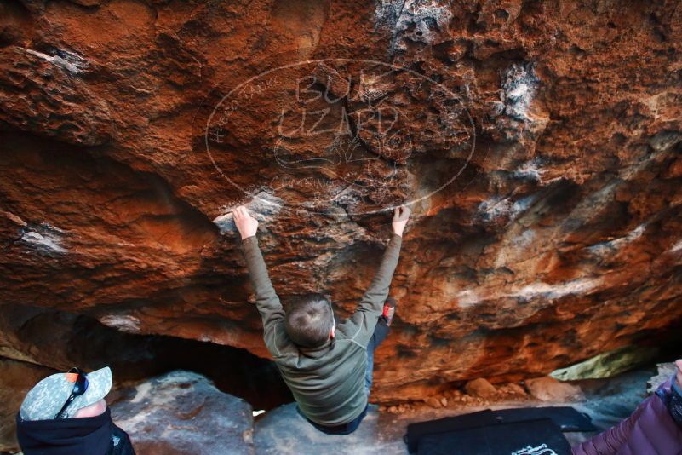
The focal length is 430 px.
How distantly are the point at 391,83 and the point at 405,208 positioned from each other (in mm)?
707

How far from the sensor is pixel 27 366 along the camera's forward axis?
2.96 metres

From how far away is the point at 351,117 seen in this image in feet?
6.34

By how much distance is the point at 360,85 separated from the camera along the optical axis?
183cm

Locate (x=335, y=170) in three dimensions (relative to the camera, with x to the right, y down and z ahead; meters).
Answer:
(-0.03, -0.28, 2.12)

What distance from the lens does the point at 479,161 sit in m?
2.17

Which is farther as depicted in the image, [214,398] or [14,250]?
[214,398]

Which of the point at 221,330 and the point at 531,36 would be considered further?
the point at 221,330

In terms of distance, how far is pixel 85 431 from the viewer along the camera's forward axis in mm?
1686

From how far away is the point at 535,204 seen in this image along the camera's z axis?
100 inches

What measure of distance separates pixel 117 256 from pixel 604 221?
2.94 m

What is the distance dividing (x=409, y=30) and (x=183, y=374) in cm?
304

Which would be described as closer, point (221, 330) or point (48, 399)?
point (48, 399)

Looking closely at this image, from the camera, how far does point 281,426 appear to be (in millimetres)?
3363

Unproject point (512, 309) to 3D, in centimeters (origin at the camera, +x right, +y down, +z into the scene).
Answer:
(127, 60, 320)

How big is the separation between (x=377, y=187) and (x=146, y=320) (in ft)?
5.61

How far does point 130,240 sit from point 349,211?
3.73 feet

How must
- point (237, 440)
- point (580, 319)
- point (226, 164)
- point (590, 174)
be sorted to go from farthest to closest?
point (580, 319) → point (237, 440) → point (590, 174) → point (226, 164)

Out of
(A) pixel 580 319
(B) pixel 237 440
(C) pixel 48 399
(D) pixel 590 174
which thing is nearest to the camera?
(C) pixel 48 399

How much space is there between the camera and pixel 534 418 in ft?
10.6

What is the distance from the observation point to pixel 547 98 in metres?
2.03

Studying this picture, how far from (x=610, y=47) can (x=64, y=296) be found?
3.02 metres

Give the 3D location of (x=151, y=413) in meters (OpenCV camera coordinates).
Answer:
(-1.31, 1.28, 3.00)
